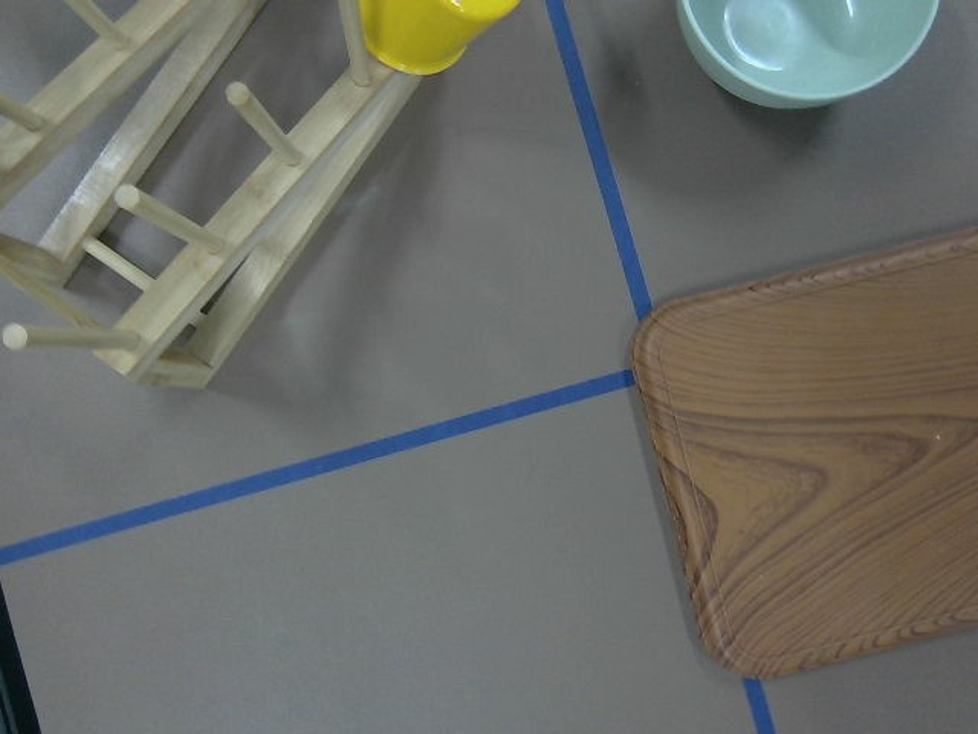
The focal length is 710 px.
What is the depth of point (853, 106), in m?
0.409
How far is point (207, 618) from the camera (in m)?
0.401
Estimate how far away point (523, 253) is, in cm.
40.8
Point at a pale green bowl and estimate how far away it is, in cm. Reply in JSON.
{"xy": [772, 52], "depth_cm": 40.5}
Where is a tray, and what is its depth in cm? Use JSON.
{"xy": [810, 398], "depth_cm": 39.2}
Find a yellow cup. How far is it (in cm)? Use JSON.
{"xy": [419, 37], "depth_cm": 33.6}
